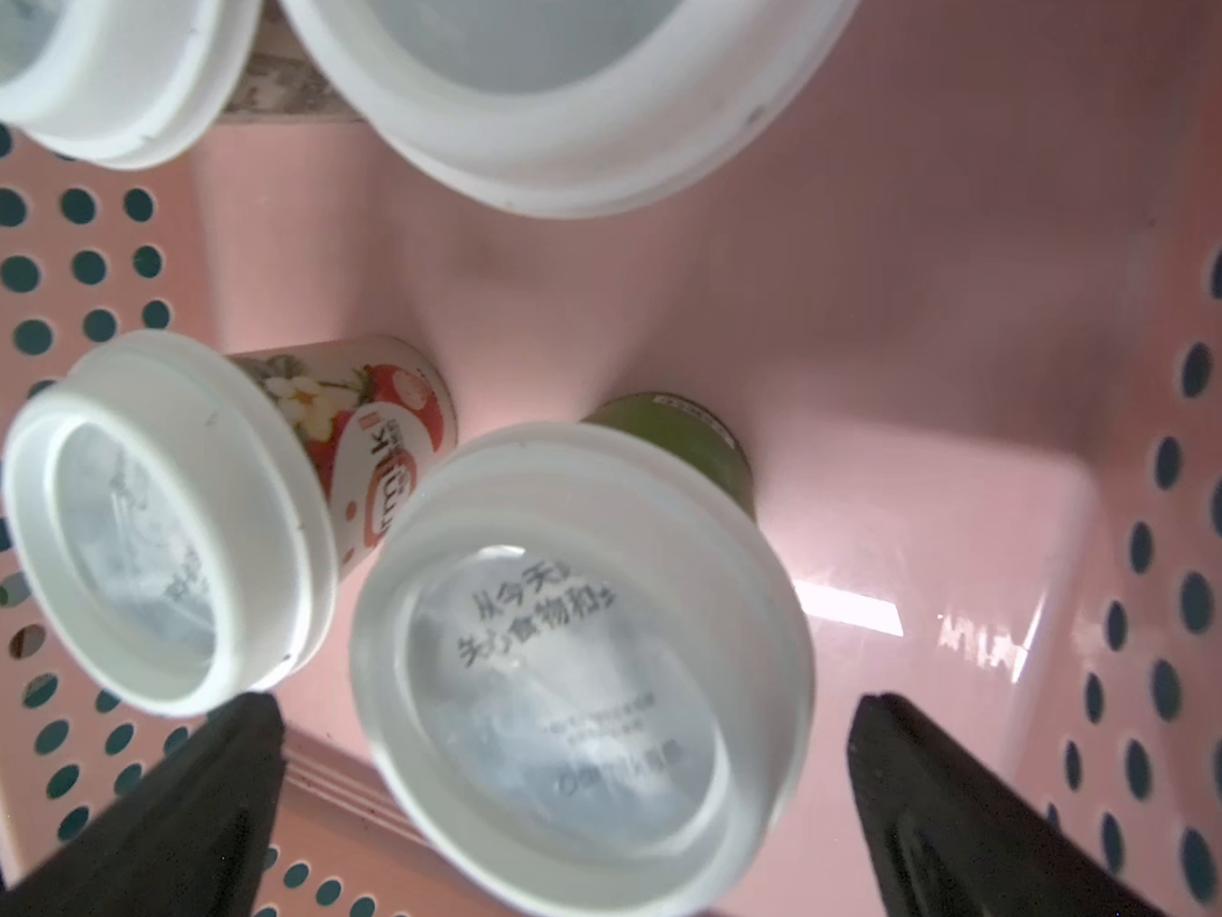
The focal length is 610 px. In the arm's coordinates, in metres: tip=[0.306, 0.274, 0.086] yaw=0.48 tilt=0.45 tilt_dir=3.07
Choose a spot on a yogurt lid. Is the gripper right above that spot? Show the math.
Yogurt lid: pixel (580, 650)
Where the gripper would land: (557, 733)
Error right in the picture ≈ 0.004 m
Error up in the picture ≈ 0.017 m
Picture right, in the arm's axes = (cos(yaw), sin(yaw)) = (cos(0.48), sin(0.48)) = (0.887, 0.462)
Picture up, in the arm's axes = (-sin(yaw), cos(yaw)) = (-0.462, 0.887)
Move = error right · picture right + error up · picture up = 0.004 · (0.887, 0.462) + 0.017 · (-0.462, 0.887) = (-0.004, 0.017) m
Goal = tip + move = (0.306, 0.274) + (-0.004, 0.017) = (0.302, 0.291) m
Length of the move = √((-0.004)² + 0.017²) = 0.017 m
Lined up (within 0.02 m)? 0.017 < 0.02, so yes
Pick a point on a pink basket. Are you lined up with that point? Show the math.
Pink basket: pixel (1026, 300)
Where the gripper would land: (557, 733)
Error right in the picture ≈ 0.068 m
Error up in the picture ≈ 0.059 m
Picture right, in the arm's axes = (cos(yaw), sin(yaw)) = (cos(0.48), sin(0.48)) = (0.887, 0.462)
Picture up, in the arm's axes = (-sin(yaw), cos(yaw)) = (-0.462, 0.887)
Move = error right · picture right + error up · picture up = 0.068 · (0.887, 0.462) + 0.059 · (-0.462, 0.887) = (0.033, 0.084) m
Goal = tip + move = (0.306, 0.274) + (0.033, 0.084) = (0.339, 0.358) m
Length of the move = √(0.033² + 0.084²) = 0.090 m
Lined up (within 0.02 m)? 0.090 ≥ 0.02, so no
